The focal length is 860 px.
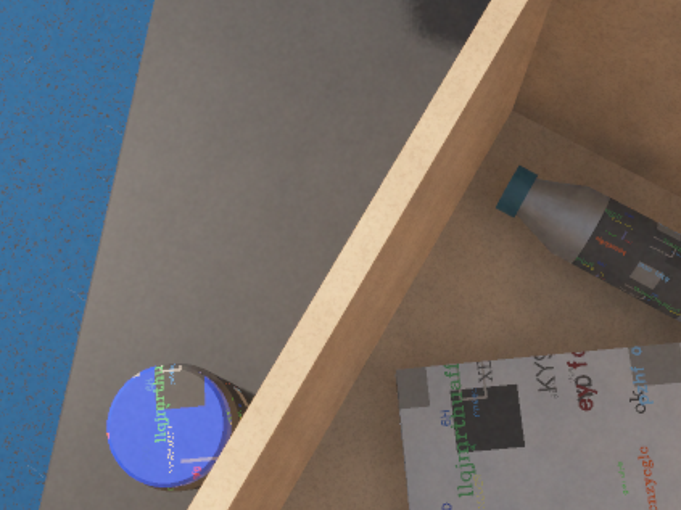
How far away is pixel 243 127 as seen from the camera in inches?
22.74

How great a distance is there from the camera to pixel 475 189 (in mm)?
556

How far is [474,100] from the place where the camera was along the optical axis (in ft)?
1.166

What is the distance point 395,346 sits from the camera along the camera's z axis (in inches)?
21.04

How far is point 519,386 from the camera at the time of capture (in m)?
0.497

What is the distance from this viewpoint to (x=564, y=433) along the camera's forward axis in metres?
0.490

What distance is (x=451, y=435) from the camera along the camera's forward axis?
1.616ft

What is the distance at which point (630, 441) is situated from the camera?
0.486 meters

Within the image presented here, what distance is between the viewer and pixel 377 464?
518 millimetres
